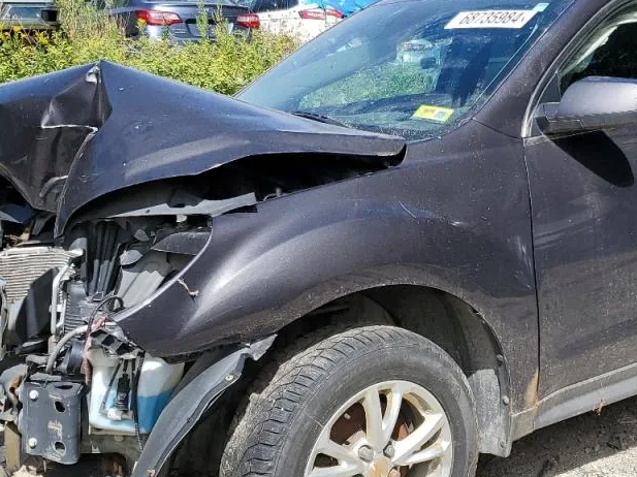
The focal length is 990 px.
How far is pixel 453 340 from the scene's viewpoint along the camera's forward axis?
128 inches

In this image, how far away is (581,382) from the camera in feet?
11.0

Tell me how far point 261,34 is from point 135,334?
8529mm

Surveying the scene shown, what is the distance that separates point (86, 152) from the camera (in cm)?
313

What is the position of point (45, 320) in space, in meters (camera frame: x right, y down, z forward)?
(-0.85, 0.26, 3.22)

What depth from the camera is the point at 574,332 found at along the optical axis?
10.7 ft

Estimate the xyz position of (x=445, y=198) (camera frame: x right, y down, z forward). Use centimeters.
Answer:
(39, -12, 301)

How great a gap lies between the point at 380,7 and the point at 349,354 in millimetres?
2089

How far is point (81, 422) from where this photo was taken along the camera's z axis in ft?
9.44

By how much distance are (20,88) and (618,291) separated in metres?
2.13

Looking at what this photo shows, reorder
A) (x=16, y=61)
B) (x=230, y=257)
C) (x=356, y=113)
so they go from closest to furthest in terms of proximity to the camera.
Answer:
(x=230, y=257) → (x=356, y=113) → (x=16, y=61)

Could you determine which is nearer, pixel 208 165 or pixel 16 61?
pixel 208 165

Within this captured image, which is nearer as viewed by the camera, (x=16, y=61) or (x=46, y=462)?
(x=46, y=462)

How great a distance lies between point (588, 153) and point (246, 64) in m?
6.01

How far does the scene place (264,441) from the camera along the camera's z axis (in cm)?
275

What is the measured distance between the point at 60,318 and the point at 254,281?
721 mm

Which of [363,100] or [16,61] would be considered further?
[16,61]

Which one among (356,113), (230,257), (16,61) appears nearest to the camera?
(230,257)

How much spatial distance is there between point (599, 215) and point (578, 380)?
0.59m

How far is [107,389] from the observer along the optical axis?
287 centimetres

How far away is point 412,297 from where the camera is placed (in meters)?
3.21

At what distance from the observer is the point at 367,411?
2890mm

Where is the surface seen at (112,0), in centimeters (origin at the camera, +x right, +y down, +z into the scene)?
(-316, -368, 1589)
